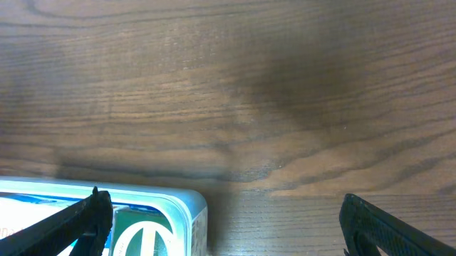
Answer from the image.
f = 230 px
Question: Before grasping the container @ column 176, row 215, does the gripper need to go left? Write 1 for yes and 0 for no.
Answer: 1

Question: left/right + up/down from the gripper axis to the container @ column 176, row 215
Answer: Left by 3.6 centimetres, then down by 5.5 centimetres.

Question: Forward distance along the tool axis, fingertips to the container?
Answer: About 5.1 centimetres.

